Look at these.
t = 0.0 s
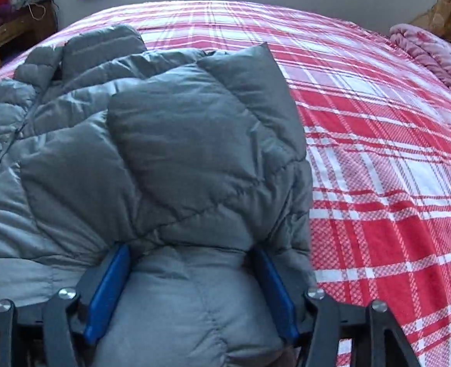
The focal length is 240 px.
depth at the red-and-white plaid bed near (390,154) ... 18 cm.
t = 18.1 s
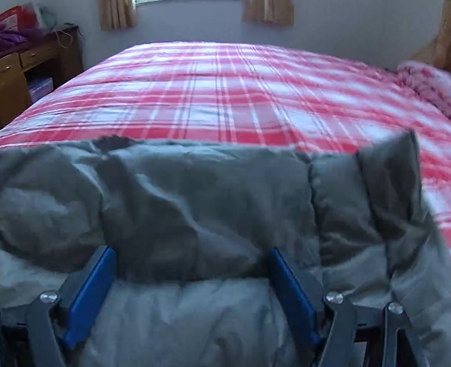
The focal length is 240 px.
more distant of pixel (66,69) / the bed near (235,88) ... Pixel (66,69).
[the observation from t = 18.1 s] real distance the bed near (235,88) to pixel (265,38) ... 159 cm.
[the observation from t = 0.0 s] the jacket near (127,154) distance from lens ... 10 cm.
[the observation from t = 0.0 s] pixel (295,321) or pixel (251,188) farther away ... Pixel (251,188).
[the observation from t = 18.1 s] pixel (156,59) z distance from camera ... 71 cm.
